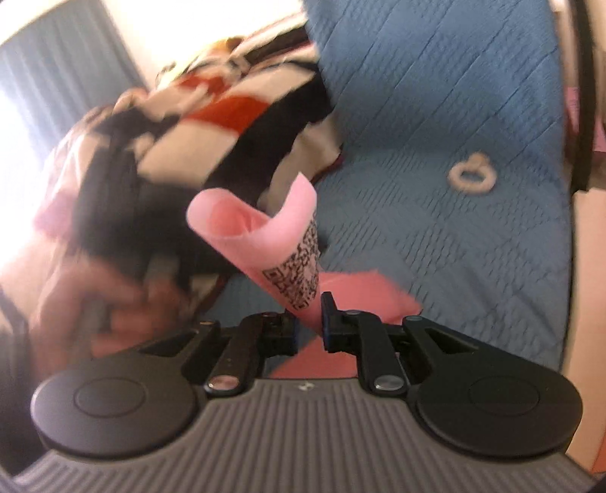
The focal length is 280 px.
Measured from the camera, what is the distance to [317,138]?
401mm

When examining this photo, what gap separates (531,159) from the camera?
258mm

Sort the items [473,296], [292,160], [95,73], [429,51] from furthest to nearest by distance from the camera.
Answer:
[95,73] > [292,160] > [429,51] > [473,296]

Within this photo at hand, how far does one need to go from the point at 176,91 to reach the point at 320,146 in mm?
301

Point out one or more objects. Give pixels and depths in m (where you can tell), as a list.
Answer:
- blue quilted bed cover (474, 247): 0.242 m
- QR code (299, 273)

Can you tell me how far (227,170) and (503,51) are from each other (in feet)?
1.185

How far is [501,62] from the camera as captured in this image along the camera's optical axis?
21.3 cm

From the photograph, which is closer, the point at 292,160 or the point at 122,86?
the point at 292,160

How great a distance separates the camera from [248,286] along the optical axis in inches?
12.59

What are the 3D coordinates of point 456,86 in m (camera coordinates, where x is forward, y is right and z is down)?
(0.274, 0.180, -0.191)

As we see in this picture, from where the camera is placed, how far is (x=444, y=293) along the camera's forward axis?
222 mm

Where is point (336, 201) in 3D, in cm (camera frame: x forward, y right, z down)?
(37.1, 3.5, -5.4)

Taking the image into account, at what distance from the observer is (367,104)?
37.0 centimetres

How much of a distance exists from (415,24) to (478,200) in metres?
0.225

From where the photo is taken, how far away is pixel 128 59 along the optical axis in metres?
2.334

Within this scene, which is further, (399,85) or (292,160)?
(292,160)

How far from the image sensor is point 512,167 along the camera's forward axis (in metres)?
0.285

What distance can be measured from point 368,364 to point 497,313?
0.190 metres
